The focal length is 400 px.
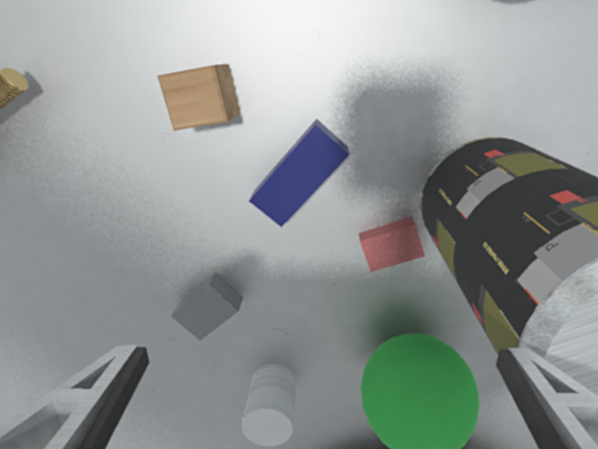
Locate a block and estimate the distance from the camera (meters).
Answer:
(300, 173), 0.189 meters

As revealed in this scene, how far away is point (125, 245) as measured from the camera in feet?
0.762

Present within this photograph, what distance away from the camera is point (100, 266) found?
0.239 meters

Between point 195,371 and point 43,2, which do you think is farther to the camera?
point 195,371

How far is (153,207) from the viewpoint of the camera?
0.221m

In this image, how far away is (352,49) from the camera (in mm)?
182

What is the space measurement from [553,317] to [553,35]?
14.6 centimetres

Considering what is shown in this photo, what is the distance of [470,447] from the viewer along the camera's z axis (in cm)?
27.8

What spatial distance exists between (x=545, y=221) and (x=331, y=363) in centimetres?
17.9

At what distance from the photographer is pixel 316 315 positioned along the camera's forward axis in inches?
9.56

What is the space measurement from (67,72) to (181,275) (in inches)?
4.75

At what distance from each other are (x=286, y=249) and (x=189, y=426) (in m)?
0.156

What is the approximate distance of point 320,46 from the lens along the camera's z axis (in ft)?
0.598

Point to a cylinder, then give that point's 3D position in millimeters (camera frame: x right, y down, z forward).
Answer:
(270, 405), at (-16, 102, 230)

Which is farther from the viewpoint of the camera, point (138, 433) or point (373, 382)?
point (138, 433)

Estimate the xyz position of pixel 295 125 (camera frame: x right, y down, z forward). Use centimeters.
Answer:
(-0.2, -5.0, 19.8)

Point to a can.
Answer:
[566, 271]

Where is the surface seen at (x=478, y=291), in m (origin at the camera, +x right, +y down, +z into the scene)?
(0.058, 0.021, 0.127)

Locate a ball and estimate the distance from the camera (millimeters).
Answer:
[420, 396], 192 millimeters

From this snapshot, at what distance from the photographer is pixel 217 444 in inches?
11.52
